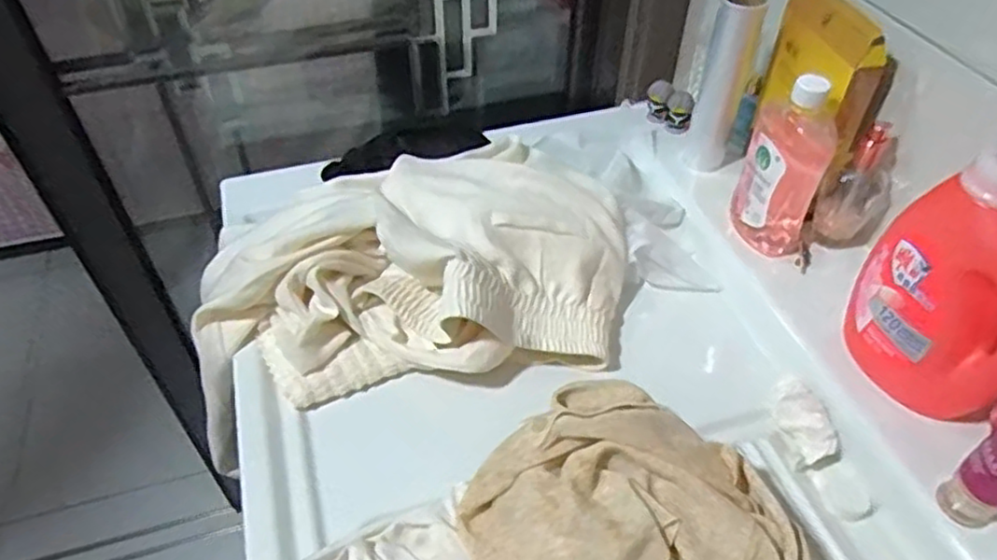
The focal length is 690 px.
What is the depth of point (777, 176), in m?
0.65
